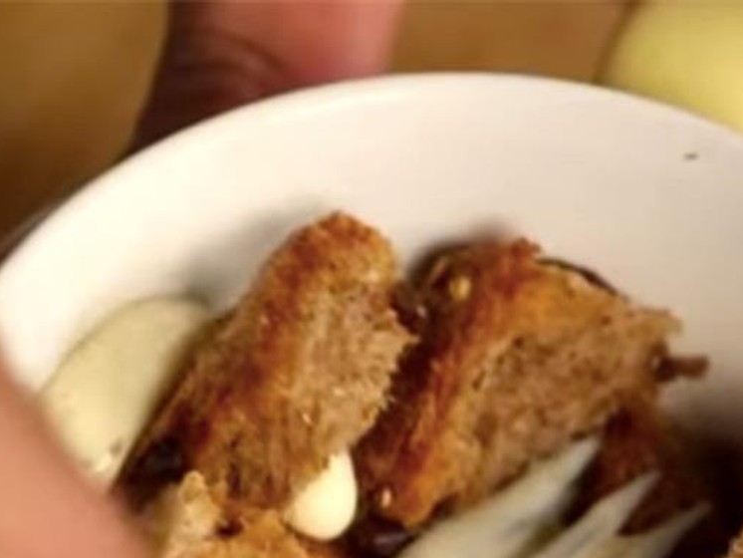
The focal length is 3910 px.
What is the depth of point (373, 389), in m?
0.340
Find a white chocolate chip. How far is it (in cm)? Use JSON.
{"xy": [327, 501], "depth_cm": 33.5}
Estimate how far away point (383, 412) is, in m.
0.342
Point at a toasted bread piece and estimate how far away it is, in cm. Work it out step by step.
Location: (504, 378)
Edges: (367, 490), (609, 291)
Span in the image = sqrt((609 - 367)^2 + (490 - 291)^2) = 313 px
Physical span ≈ 2.7 cm
Depth = focal length * physical span / span in the image = 3910 * 2.7 / 313 = 33.7 cm
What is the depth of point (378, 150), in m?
0.344
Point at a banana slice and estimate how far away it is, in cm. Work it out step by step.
Location: (119, 380)
Edges: (70, 450), (176, 298)
Span in the image = sqrt((176 - 70)^2 + (450 - 298)^2) = 185 px
Physical span ≈ 1.6 cm
Depth = focal length * physical span / span in the image = 3910 * 1.6 / 185 = 33.8 cm
